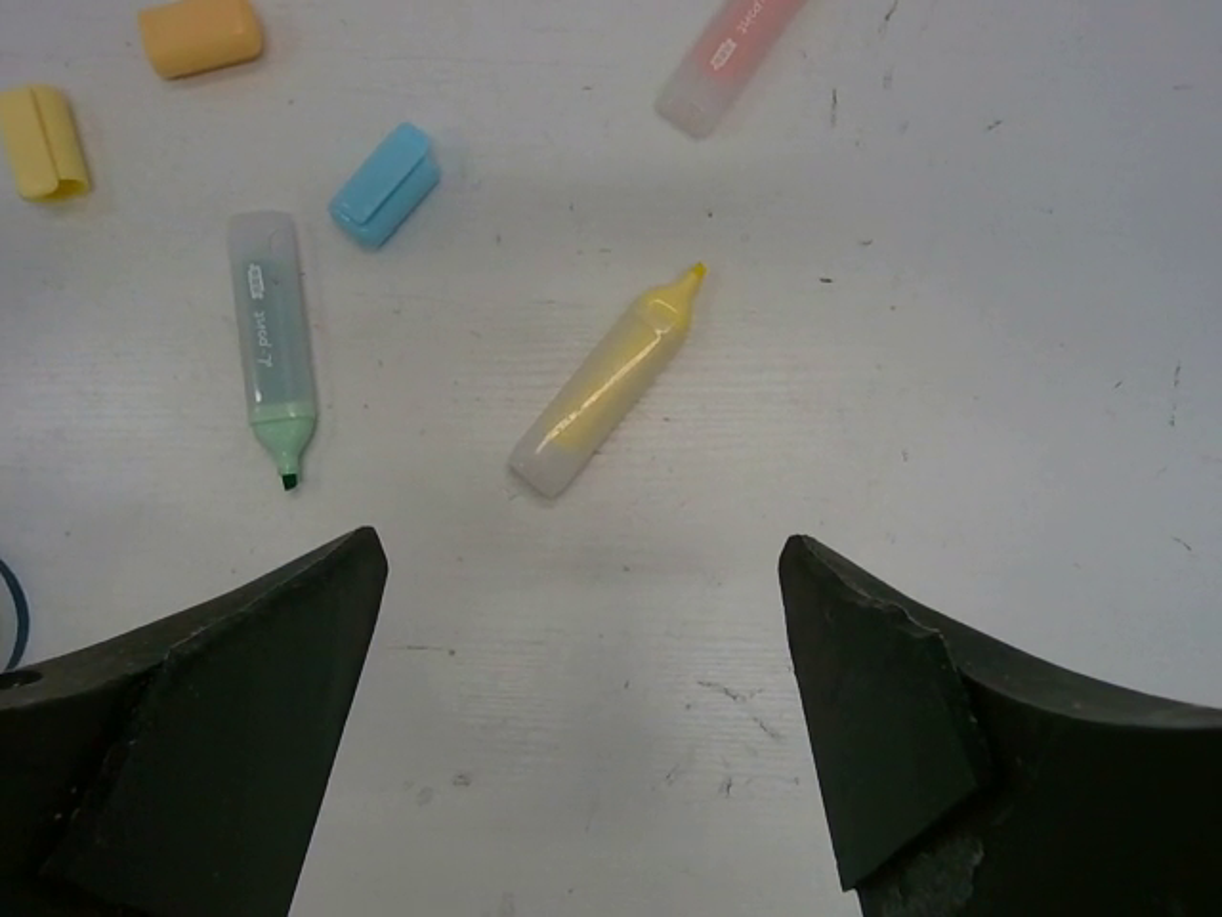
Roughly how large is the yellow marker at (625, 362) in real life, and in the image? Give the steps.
True size: about 10.4 cm
Opposite edges: (528, 482), (704, 266)
Apparent size = sqrt((704 - 528)^2 + (482 - 266)^2) = 279 px
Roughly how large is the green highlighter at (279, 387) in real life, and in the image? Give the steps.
True size: about 10.2 cm
Opposite edges: (259, 213), (292, 488)
Apparent size = sqrt((292 - 259)^2 + (488 - 213)^2) = 277 px
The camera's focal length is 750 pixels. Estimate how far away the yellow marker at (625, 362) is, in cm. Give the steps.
Depth = focal length * true size / apparent size = 750 * 10.4 / 279 = 28.0 cm
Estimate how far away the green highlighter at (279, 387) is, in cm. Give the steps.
Depth = focal length * true size / apparent size = 750 * 10.2 / 277 = 27.6 cm
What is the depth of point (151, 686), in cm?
7.7
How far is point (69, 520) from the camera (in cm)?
28.2
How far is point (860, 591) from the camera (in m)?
0.111
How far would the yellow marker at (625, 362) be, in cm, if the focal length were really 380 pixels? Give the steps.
Depth = focal length * true size / apparent size = 380 * 10.4 / 279 = 14.2 cm
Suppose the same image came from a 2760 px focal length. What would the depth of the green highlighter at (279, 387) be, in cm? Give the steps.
Depth = focal length * true size / apparent size = 2760 * 10.2 / 277 = 101.6 cm
